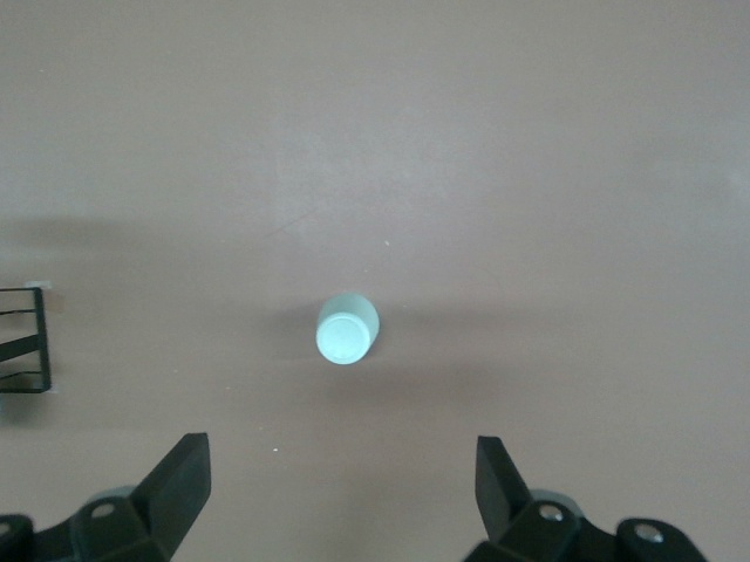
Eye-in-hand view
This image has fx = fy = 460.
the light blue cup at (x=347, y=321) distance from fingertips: 0.310 m
